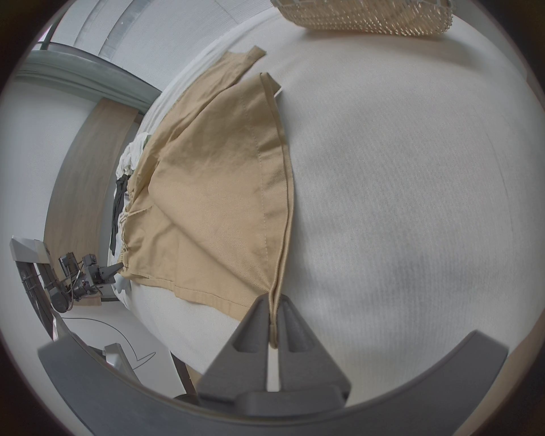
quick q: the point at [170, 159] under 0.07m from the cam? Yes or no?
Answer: no
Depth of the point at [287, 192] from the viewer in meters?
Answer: approx. 0.099m
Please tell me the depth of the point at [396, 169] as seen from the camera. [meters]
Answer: approx. 0.067m
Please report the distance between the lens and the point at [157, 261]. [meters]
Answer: approx. 0.188m
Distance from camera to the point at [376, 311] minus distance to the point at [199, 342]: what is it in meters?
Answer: approx. -0.069m
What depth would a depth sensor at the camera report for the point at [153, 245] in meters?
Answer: approx. 0.193m
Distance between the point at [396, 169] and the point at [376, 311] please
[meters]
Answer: approx. 0.083m
